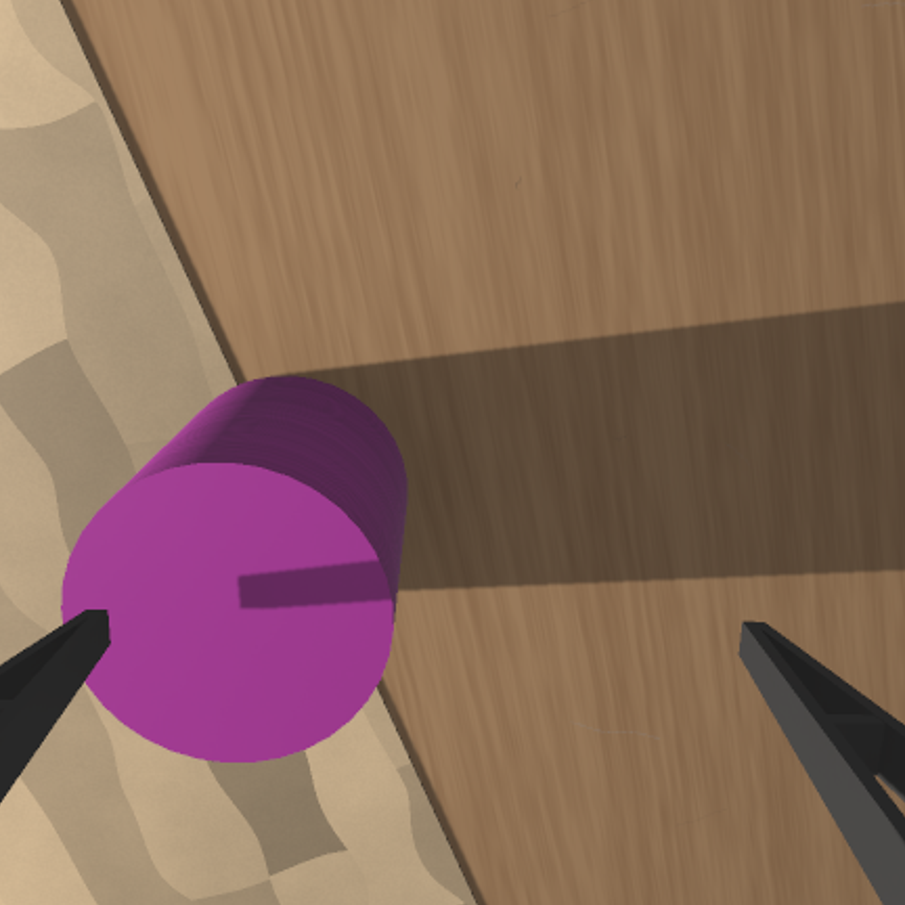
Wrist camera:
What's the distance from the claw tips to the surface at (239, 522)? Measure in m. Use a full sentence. The gap from the gripper tips to the surface at (239, 522) is around 0.036m.
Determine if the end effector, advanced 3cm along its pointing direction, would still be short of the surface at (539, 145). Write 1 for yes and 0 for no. 1
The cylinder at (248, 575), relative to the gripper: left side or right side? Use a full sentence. With respect to the fingers, the cylinder at (248, 575) is located on the left.
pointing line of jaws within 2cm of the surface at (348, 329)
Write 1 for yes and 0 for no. 0
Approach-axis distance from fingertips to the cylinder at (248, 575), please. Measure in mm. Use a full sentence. Measured along the approach axis, the fingertips are short of the cylinder at (248, 575) by 8mm.
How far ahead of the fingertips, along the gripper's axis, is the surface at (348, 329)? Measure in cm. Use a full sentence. The forward distance from the fingertips along the gripper's pointing direction to the surface at (348, 329) is 7.4cm.
